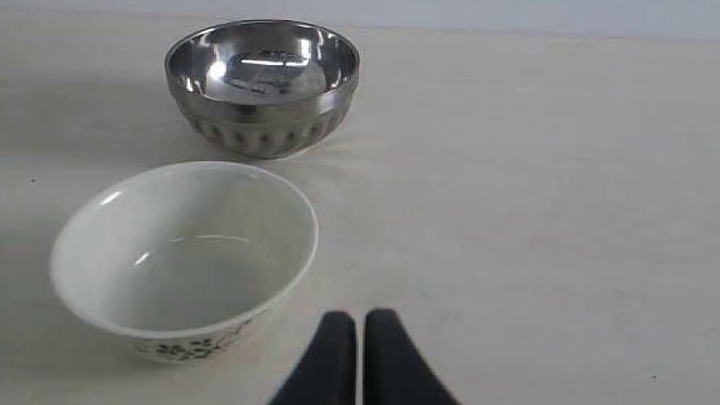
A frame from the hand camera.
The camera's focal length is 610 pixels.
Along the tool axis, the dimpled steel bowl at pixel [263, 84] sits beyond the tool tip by 37.6 cm.
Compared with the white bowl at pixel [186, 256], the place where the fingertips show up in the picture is lower.
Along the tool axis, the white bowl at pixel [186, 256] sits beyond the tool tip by 22.9 cm.
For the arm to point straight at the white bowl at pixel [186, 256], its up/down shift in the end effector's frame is 9.3 cm down.
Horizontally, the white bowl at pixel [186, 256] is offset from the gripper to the left.
